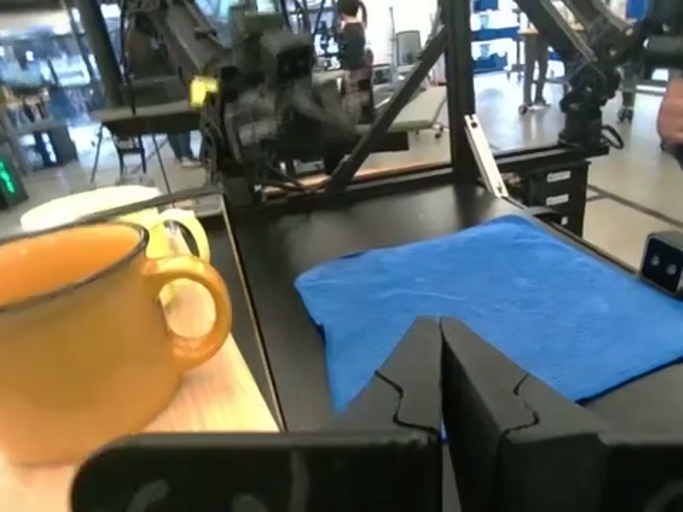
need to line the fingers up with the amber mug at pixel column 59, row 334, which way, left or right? The amber mug at pixel column 59, row 334? left.
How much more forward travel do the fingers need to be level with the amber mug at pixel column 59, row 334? Estimated 8.5 centimeters.
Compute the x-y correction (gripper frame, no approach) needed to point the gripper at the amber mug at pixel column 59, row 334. It's 16.3 centimeters left and 4.7 centimeters down in the gripper's frame.
